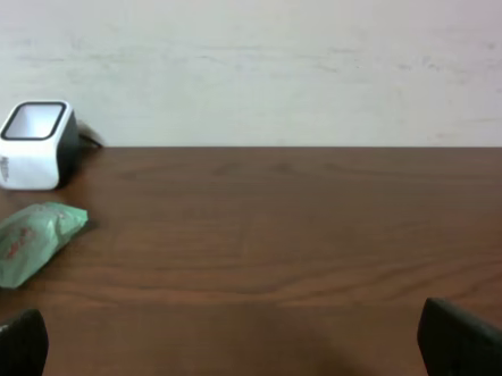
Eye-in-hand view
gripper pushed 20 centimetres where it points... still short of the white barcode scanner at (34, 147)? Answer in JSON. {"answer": true}
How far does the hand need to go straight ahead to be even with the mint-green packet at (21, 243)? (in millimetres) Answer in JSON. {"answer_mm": 220}
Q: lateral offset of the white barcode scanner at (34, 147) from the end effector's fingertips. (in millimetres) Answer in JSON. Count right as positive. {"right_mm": -241}
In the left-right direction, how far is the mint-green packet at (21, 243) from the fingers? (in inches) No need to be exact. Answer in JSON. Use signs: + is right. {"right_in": -7}
